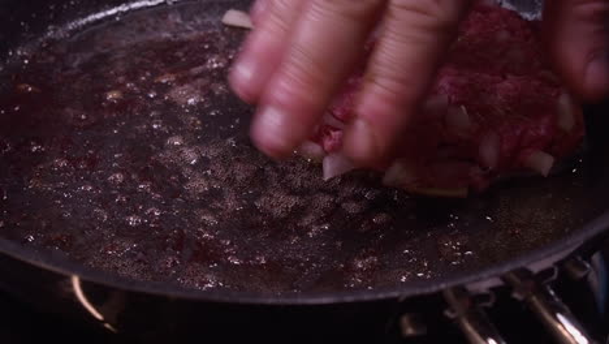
How far from the camera would you say the chopped onion piece at pixel (441, 192) is?

0.392 m.

What's the overall length of the chopped onion piece at pixel (441, 192)?

0.020 m.

